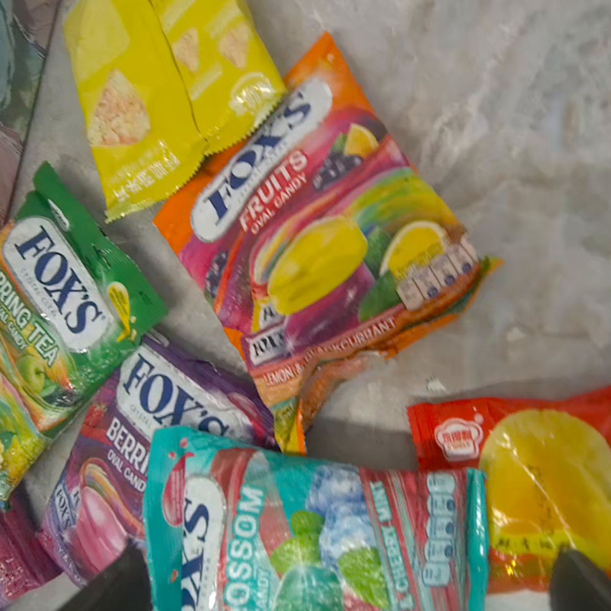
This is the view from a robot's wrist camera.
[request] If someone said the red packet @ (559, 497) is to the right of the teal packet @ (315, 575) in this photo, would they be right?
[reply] yes
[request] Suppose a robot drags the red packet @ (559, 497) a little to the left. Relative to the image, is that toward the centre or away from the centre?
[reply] toward the centre
